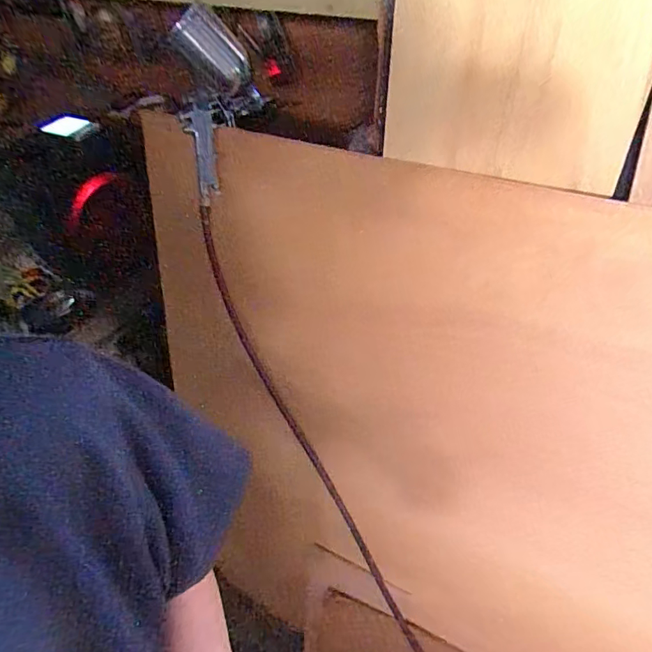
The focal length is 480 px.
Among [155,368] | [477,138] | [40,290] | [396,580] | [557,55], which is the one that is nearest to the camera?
[557,55]

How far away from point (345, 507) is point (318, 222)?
1.832 ft

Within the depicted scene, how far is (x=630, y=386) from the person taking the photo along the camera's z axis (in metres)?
0.59

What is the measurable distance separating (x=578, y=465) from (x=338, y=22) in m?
0.76

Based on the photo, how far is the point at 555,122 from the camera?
0.54 meters

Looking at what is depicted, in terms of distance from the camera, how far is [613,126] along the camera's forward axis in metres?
0.51

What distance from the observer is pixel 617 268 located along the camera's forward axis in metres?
0.54

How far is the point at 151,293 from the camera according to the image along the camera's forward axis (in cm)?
107.8

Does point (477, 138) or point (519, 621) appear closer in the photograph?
point (477, 138)

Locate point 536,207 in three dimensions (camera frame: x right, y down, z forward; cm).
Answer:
(25.4, -14.2, 57.1)

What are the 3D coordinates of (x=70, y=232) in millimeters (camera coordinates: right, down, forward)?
(-678, -248, 1285)

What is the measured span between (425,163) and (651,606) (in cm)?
73.3

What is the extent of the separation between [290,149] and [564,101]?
0.35 m

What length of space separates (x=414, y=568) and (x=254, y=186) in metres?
0.76

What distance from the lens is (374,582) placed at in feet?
3.29

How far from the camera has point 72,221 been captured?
1.23 m

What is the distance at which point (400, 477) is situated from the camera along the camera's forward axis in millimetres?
849

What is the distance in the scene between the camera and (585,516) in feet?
2.37

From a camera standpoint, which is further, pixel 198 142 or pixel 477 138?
pixel 198 142

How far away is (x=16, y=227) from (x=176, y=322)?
83.3 centimetres

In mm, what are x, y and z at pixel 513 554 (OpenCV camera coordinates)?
(322, 391, 814)

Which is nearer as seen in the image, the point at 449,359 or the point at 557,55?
the point at 557,55

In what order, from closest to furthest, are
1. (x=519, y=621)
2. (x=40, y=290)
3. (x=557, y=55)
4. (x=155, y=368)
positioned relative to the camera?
(x=557, y=55) → (x=519, y=621) → (x=155, y=368) → (x=40, y=290)
